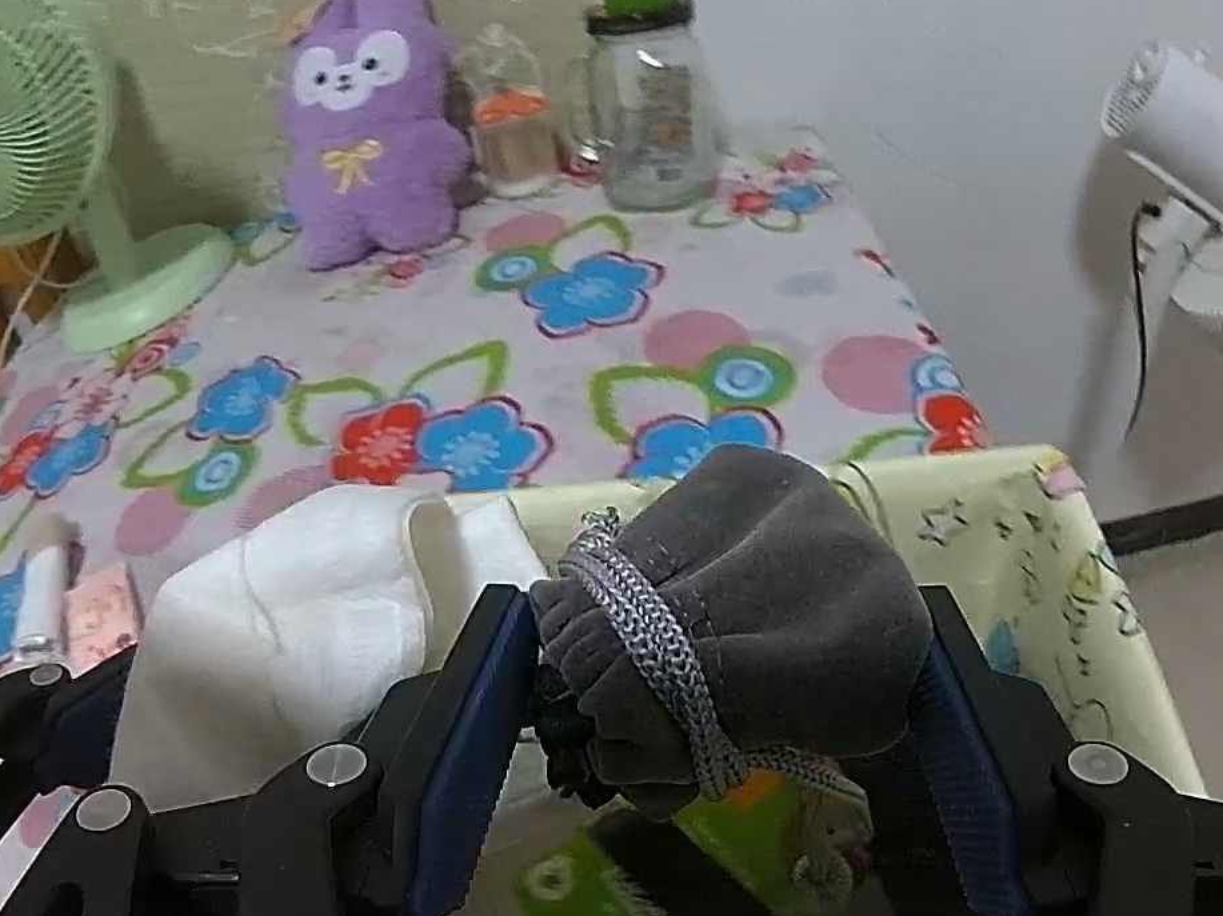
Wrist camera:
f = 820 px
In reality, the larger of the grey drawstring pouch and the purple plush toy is the purple plush toy.
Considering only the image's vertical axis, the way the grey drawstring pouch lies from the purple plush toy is down.
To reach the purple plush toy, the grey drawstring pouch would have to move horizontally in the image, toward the left.
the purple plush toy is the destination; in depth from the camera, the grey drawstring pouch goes farther
